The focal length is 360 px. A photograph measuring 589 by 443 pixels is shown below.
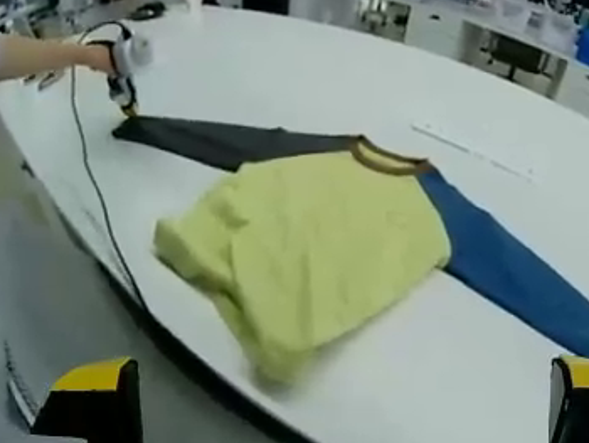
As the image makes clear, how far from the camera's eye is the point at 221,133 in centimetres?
62.4

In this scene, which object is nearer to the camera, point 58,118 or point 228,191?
point 228,191

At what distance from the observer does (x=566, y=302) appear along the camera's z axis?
1.176ft

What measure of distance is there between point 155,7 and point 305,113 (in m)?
1.310

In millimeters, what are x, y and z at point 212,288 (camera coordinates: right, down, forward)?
(-91, 74, 381)

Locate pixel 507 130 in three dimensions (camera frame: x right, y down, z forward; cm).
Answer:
(48.7, -21.1, 69.8)

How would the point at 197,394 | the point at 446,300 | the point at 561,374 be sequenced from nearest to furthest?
the point at 561,374
the point at 197,394
the point at 446,300

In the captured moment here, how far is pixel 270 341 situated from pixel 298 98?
576 millimetres

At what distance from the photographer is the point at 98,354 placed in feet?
1.060

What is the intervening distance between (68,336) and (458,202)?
0.559 meters

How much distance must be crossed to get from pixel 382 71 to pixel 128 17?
1373 millimetres

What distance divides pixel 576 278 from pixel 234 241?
472 millimetres

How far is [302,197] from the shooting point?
49.4 cm

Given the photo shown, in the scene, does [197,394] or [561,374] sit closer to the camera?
[561,374]

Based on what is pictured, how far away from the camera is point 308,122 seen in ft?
2.175

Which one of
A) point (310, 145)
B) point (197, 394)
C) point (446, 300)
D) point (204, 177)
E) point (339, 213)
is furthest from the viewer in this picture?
point (310, 145)

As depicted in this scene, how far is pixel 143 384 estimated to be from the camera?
0.306 m

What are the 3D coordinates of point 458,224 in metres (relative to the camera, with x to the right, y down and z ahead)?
(0.229, 0.006, 0.464)

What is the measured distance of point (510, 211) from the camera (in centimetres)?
49.1

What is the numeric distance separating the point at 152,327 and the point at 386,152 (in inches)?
17.96

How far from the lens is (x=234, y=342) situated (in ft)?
1.124

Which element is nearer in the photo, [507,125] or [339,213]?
[339,213]

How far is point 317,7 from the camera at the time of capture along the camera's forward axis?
2778 millimetres
